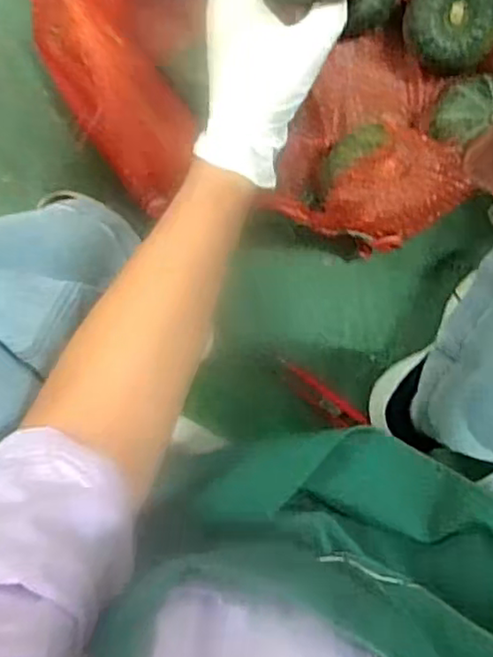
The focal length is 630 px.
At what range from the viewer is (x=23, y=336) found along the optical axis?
1.359ft

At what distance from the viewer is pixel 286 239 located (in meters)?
0.770

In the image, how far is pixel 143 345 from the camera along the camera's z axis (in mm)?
376

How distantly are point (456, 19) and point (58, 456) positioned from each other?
0.606 metres

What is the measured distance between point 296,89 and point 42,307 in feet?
0.780

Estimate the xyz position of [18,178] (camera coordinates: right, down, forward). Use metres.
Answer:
(-0.294, -0.201, 0.787)

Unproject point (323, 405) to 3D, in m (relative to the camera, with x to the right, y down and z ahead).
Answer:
(0.095, 0.085, 0.797)

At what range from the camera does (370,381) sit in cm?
80.0

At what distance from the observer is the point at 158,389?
390mm

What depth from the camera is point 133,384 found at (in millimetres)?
378

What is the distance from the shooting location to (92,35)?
2.080 ft

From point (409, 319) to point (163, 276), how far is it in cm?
49.6

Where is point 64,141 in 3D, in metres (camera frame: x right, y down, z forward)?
(-0.241, -0.254, 0.799)

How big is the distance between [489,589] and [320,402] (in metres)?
0.395

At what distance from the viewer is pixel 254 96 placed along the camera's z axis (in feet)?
1.142

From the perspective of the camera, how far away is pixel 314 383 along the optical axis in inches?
31.30

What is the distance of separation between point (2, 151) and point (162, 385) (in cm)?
53.5
